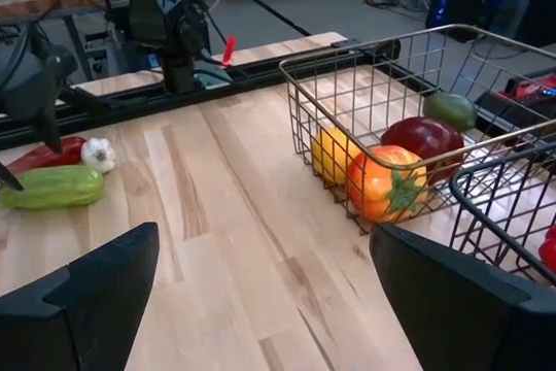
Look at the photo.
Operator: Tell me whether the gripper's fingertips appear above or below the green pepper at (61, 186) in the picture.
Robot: below
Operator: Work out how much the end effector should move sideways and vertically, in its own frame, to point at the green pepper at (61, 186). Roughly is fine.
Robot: left by 9 inches and down by 3 inches
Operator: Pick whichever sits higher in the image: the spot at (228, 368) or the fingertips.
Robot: the fingertips
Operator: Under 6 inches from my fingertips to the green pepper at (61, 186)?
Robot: no
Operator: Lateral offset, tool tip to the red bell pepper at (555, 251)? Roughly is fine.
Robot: right by 10 inches
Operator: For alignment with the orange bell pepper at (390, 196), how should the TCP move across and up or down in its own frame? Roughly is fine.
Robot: right by 5 inches and down by 3 inches
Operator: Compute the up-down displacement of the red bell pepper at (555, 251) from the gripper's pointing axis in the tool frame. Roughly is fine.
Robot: down by 4 inches
